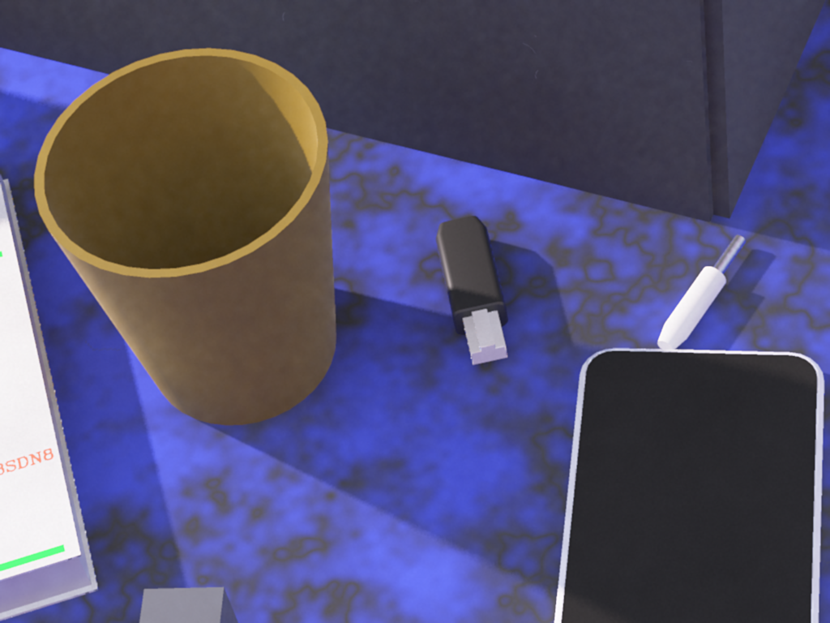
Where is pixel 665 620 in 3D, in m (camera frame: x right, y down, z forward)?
(0.074, 0.091, 0.661)

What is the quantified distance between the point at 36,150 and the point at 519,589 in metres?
0.262

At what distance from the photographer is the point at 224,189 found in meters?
0.739

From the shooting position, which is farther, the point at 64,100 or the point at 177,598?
the point at 64,100

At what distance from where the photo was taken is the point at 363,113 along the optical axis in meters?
0.790

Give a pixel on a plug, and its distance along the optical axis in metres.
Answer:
[698,298], 0.729 metres

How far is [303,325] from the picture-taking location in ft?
2.304

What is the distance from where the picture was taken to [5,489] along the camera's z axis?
0.704 meters

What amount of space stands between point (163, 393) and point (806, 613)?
22.3cm

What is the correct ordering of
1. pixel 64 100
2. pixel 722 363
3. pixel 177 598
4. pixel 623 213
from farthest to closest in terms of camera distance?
pixel 64 100 > pixel 623 213 > pixel 722 363 > pixel 177 598

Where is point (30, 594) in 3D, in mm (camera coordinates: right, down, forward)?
(-120, 88, 698)

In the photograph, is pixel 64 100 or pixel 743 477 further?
pixel 64 100

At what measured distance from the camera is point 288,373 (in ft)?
2.350

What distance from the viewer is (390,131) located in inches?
31.19

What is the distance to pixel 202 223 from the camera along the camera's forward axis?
0.748 m

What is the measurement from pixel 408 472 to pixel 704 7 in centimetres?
17.3

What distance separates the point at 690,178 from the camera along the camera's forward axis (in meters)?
0.742

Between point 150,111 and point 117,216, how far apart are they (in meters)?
0.037
